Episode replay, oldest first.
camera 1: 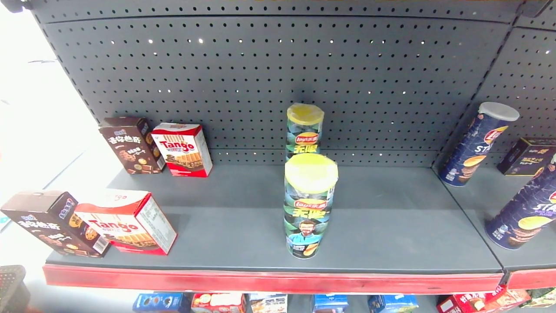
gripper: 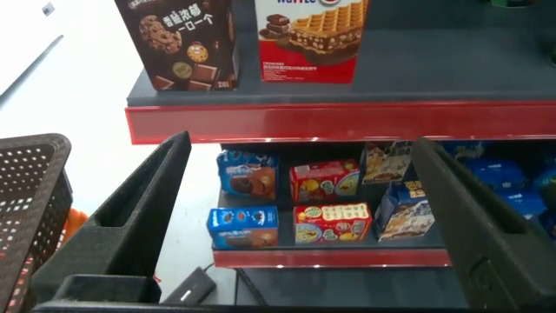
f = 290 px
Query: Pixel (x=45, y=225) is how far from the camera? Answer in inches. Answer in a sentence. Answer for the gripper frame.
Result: The camera sees pixel (x=45, y=225) at a depth of 11.8 inches.
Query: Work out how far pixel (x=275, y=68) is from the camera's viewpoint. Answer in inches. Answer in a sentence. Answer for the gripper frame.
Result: The camera sees pixel (x=275, y=68) at a depth of 11.2 inches.
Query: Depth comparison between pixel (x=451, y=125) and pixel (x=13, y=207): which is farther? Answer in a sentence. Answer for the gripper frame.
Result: Of pixel (x=451, y=125) and pixel (x=13, y=207), the camera is farther from pixel (x=13, y=207).
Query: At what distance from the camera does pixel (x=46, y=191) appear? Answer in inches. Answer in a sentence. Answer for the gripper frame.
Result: The distance between the camera and pixel (x=46, y=191) comes out to 11.4 inches.
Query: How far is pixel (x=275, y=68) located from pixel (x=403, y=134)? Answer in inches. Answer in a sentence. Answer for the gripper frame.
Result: Measured point to point, pixel (x=275, y=68) and pixel (x=403, y=134) are 5.9 inches apart.
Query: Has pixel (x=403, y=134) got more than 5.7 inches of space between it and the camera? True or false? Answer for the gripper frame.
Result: True.
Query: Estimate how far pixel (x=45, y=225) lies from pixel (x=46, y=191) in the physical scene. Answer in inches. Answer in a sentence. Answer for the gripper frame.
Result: The actual distance between pixel (x=46, y=191) and pixel (x=45, y=225) is close to 1.5 inches.
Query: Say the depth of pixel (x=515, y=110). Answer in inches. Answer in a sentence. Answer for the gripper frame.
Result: Looking through the camera, pixel (x=515, y=110) is about 11.3 inches away.
